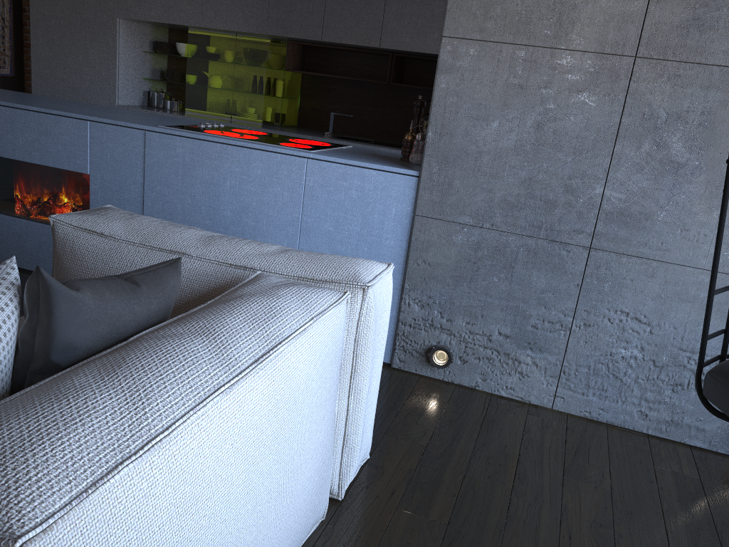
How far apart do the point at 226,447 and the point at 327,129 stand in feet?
16.3

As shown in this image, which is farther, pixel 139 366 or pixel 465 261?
pixel 465 261

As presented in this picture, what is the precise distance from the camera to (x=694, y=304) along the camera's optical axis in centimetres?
225

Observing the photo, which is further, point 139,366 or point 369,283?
point 369,283

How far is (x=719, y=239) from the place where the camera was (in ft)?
4.19

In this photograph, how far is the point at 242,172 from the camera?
272 cm

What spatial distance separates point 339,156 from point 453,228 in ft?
1.90

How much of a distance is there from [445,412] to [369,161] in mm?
1050

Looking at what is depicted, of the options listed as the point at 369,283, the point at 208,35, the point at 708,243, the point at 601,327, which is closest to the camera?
the point at 369,283

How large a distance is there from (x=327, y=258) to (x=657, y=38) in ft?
4.44

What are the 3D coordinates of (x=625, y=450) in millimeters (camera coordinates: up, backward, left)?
(-626, -2286, -945)

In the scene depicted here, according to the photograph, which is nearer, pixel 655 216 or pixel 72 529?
pixel 72 529

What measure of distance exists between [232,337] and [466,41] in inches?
62.9

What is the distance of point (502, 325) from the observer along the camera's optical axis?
2.50m

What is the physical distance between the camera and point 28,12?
6452 mm

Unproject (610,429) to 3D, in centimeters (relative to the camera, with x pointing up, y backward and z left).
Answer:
(-58, -243, -95)

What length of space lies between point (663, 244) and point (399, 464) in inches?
47.6

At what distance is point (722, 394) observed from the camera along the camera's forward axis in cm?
125

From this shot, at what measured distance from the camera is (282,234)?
108 inches

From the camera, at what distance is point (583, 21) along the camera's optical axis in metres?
2.16

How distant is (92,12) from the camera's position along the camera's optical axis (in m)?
5.40

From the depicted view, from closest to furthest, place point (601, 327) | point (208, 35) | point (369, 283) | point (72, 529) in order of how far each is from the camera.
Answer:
point (72, 529) < point (369, 283) < point (601, 327) < point (208, 35)

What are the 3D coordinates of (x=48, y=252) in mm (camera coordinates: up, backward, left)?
(126, -3181, 1591)
